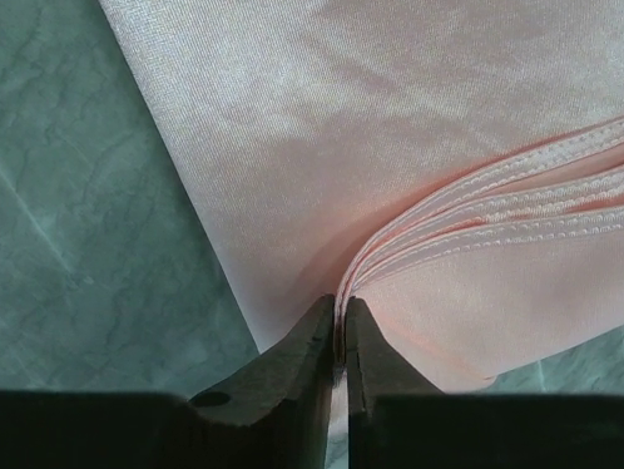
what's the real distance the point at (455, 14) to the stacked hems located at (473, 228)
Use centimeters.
Roughly 6.5 cm.
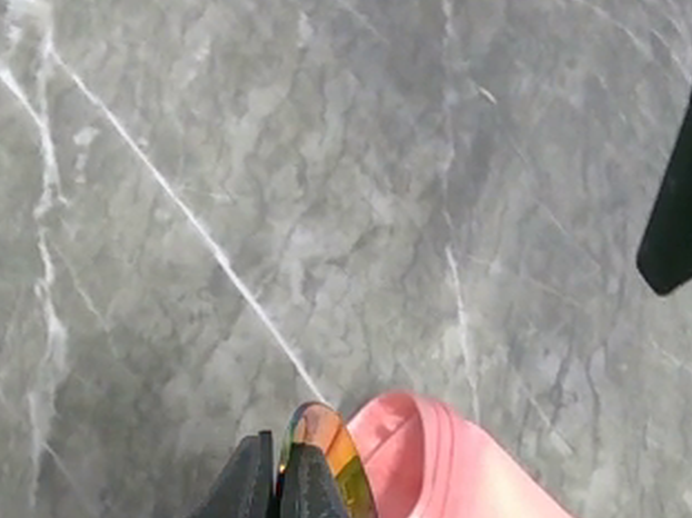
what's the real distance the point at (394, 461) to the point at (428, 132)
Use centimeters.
Roughly 15.0 cm.
